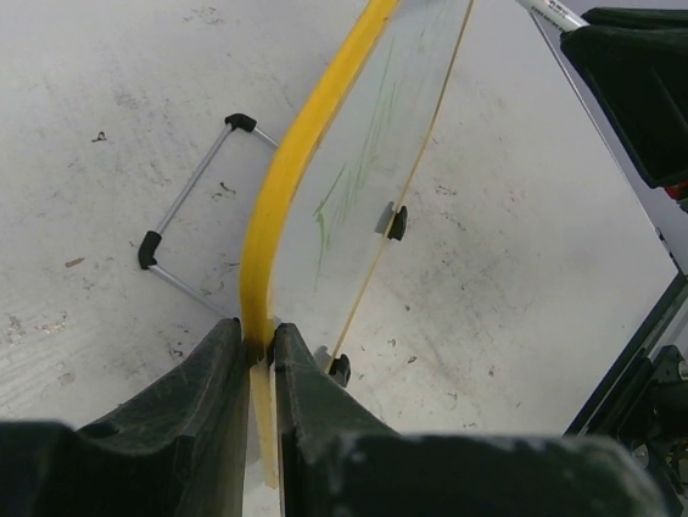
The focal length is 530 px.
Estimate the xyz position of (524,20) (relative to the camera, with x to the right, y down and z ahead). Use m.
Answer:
(0.242, -0.324, 0.759)

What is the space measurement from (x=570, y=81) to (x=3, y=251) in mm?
753

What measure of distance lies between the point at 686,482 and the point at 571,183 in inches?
14.28

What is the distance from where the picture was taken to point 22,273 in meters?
0.29

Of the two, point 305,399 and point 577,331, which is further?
point 577,331

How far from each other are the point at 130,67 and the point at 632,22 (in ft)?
1.03

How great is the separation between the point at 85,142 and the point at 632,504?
373 millimetres

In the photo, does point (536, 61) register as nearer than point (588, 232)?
No

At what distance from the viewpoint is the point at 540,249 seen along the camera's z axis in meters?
0.61

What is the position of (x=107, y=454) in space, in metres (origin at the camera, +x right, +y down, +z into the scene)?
(-0.018, 0.015, 0.038)

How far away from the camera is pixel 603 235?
2.307ft

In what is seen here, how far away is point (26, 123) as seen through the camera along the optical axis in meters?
0.32

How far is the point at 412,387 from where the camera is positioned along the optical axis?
44.5 centimetres

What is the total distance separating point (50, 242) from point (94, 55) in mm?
147

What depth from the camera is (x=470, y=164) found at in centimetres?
58.6

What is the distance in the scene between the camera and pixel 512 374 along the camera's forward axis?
1.714 ft

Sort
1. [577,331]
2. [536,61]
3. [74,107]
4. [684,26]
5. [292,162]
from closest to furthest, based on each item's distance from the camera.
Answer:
[292,162] < [684,26] < [74,107] < [577,331] < [536,61]

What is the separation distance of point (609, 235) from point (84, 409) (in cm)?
65.3

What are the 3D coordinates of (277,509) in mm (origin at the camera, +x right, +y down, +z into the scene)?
(-45, 168, 345)

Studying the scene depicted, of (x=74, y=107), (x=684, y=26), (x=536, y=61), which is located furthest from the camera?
(x=536, y=61)

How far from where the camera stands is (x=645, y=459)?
602mm

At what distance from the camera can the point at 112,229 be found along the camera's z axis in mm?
332

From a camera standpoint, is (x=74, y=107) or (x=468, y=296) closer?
(x=74, y=107)
